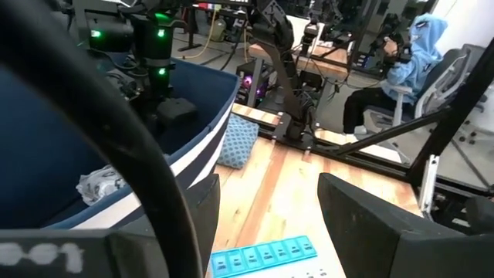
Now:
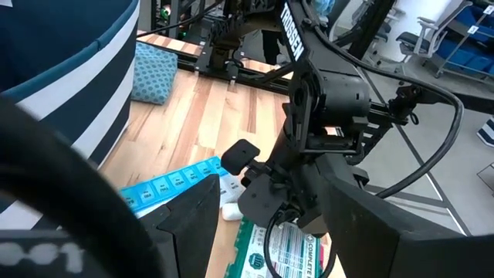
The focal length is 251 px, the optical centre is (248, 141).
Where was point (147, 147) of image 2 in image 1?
[223, 210]
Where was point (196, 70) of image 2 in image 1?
[273, 139]
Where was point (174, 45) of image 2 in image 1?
[255, 115]
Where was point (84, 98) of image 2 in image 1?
[189, 169]
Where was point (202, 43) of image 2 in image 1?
[280, 114]
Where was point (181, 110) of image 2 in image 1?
[257, 176]
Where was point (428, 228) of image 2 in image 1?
on the gripper
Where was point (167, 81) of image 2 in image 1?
[247, 148]
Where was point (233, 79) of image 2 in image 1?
[308, 150]
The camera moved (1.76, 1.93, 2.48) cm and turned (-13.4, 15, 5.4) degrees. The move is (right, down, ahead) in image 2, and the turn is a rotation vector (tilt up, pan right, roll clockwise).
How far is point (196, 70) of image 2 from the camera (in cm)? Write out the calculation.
Same point in image 1: (273, 139)
Lens distortion: small
Without the rotation = (273, 139) rotated by (13.4, -15, -5.4) degrees = (203, 79)
Shift in y = 79 - 70 = 9 px, too small to triangulate
Estimated depth ≈ 72.7 cm
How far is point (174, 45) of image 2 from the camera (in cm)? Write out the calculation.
Same point in image 1: (255, 115)
Lens distortion: small
Without the rotation = (255, 115) rotated by (13.4, -15, -5.4) degrees = (181, 54)
Shift in y = 54 - 45 = 9 px, too small to triangulate
Estimated depth ≈ 82.8 cm
